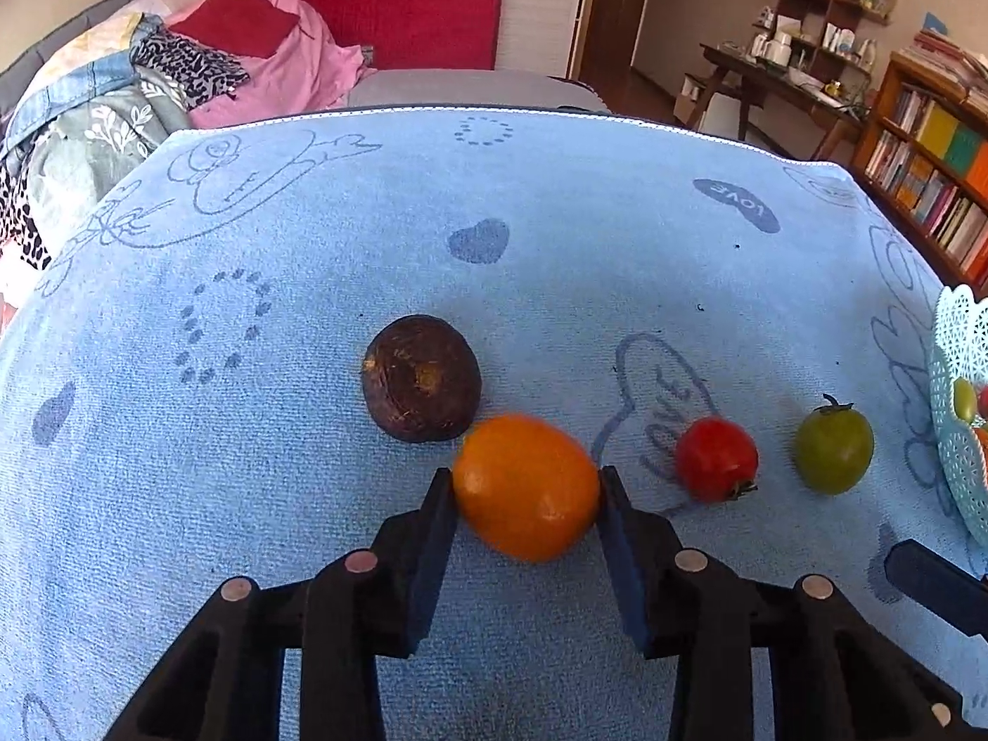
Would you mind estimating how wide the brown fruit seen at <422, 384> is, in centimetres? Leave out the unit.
3.8
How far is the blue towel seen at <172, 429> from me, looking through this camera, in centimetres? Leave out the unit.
12.1
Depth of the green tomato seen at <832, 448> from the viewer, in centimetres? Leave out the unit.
13.1
